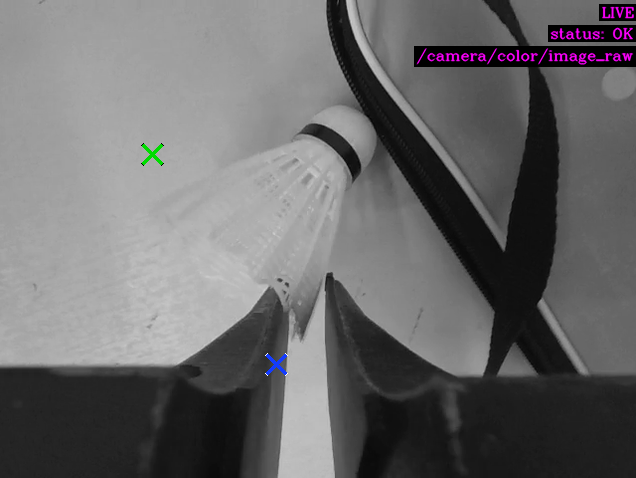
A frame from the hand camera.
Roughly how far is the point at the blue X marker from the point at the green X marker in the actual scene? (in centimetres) 11.7 cm.
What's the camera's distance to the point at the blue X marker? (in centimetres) 8.5 cm.
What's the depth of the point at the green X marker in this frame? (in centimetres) 16.9 cm.
